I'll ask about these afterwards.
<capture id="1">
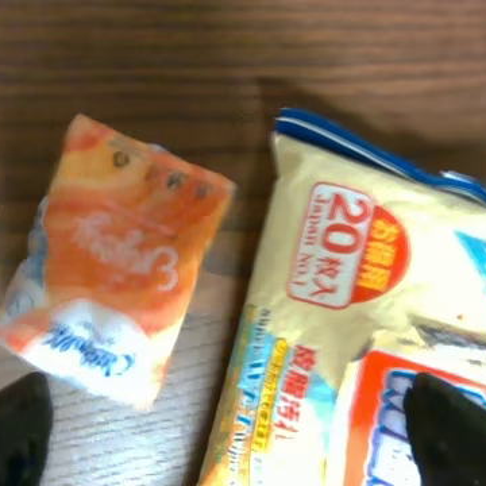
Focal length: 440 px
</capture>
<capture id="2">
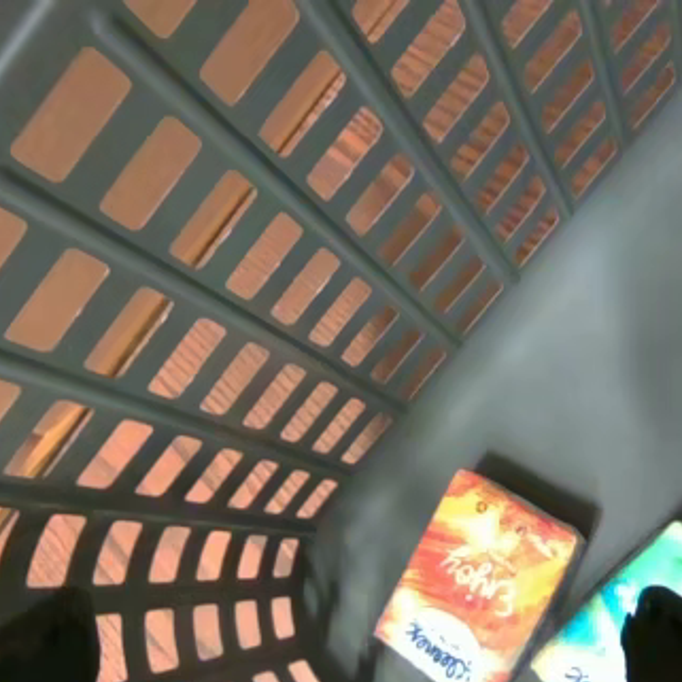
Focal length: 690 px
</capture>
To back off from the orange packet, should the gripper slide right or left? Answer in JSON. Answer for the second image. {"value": "left"}
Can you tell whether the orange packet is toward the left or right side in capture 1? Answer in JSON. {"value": "left"}
